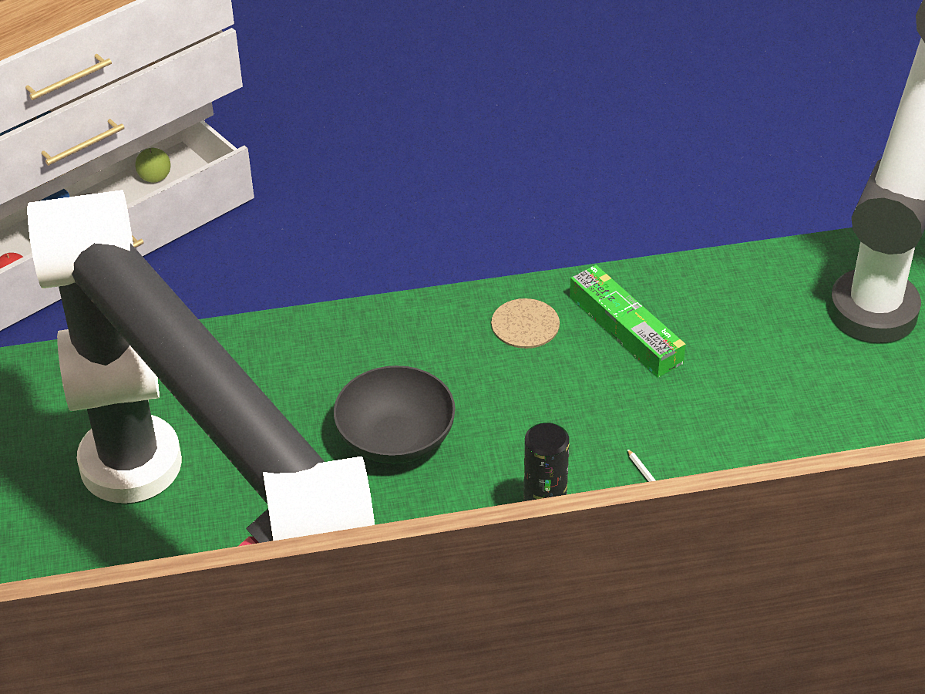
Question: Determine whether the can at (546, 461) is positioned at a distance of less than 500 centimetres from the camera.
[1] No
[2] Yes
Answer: [2]

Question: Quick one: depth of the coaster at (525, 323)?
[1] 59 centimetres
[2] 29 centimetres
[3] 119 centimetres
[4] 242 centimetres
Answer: [4]

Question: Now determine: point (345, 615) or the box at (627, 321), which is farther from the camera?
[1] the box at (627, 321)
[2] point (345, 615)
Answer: [1]

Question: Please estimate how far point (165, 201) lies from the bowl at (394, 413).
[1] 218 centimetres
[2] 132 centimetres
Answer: [2]

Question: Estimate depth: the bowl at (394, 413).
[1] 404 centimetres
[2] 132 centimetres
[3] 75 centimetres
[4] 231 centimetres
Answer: [4]

